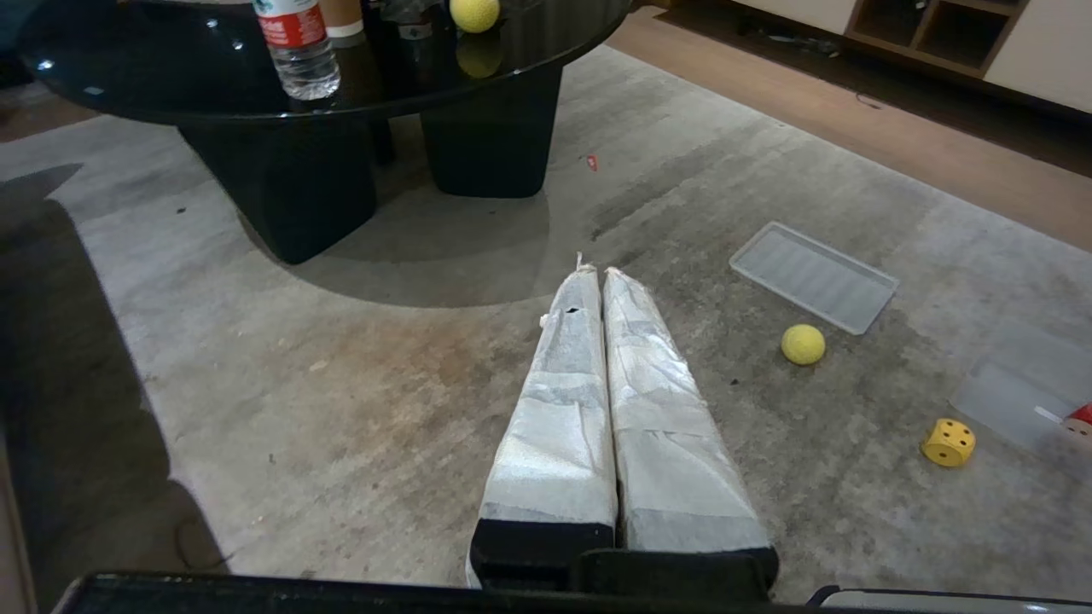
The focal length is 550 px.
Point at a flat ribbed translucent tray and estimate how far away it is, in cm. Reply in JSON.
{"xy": [811, 276], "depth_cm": 106.1}
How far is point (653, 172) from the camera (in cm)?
129.9
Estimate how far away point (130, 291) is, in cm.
104.5
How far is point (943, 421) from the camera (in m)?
0.80
